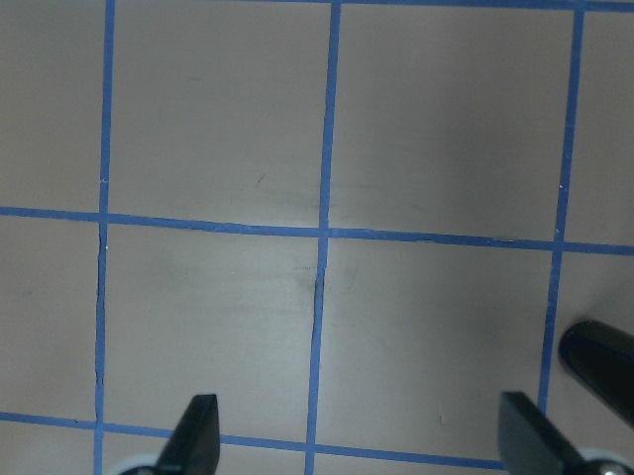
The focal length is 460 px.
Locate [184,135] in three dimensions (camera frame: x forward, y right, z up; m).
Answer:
(0.484, -0.144, 0.107)

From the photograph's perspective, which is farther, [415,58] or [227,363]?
[227,363]

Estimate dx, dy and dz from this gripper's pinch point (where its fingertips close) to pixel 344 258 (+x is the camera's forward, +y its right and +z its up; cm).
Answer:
(32.2, 1.2, 3.5)

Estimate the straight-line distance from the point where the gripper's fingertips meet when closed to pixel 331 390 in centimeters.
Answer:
35.1

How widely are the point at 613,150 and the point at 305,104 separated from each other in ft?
1.025

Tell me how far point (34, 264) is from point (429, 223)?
434mm

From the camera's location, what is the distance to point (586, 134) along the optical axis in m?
0.456

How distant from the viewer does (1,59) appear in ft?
1.615

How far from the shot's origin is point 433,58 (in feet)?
1.511

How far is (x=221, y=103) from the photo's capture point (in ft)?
1.571

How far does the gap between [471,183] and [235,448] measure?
38.3 centimetres

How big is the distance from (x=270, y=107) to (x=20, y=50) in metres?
0.280

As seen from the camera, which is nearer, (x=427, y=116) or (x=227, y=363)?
(x=427, y=116)

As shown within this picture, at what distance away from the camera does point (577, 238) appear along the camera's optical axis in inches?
18.30

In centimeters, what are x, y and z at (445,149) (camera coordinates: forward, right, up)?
(46.7, 12.6, 8.8)

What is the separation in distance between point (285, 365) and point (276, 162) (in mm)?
218

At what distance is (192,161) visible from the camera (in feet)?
1.594

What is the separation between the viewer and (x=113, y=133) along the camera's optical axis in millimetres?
489

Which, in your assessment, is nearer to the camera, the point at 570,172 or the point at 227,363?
the point at 570,172

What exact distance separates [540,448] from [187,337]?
1.434ft

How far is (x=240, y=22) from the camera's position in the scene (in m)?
0.471

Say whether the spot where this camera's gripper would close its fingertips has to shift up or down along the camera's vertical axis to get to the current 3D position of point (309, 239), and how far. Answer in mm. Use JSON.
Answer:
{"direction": "up", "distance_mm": 55}

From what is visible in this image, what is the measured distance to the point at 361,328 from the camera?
0.487 m

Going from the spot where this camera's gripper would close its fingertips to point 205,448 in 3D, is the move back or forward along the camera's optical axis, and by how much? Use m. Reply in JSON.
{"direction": "back", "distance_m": 0.030}

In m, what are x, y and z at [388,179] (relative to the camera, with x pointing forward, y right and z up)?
(0.473, 0.070, 0.059)
